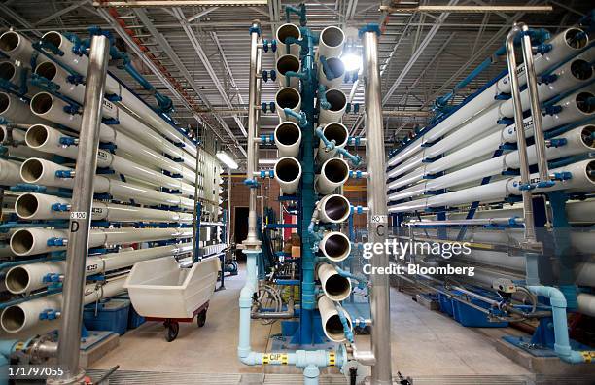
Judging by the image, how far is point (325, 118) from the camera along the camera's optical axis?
7.73 feet

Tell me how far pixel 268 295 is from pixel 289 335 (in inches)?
31.1

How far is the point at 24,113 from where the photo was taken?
2500 mm

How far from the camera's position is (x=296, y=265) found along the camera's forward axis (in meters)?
3.91

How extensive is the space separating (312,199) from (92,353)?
2.41 metres

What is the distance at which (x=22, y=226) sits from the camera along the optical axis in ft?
7.55

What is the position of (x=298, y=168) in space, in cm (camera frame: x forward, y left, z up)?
(214, -1, 19)

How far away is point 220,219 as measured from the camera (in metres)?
7.31

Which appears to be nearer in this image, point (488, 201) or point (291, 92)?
point (291, 92)

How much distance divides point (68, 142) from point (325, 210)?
7.43 feet

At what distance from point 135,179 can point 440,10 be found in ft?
13.6

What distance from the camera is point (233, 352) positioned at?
2678 mm

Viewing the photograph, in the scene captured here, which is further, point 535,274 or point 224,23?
point 224,23

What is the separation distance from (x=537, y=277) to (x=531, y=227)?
18.1 inches

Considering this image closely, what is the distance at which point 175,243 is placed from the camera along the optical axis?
4793mm

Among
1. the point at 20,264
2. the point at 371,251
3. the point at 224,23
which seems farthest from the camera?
the point at 224,23

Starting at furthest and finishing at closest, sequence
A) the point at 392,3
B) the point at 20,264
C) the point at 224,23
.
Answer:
the point at 224,23 > the point at 392,3 > the point at 20,264

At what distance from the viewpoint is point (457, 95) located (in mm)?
6238

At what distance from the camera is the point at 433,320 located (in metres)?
3.66

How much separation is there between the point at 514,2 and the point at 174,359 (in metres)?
6.09

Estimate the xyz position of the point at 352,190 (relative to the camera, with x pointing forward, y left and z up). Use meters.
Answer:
(10.96, -2.20, 0.10)

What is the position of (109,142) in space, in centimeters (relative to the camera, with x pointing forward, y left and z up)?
(292, 201, 53)
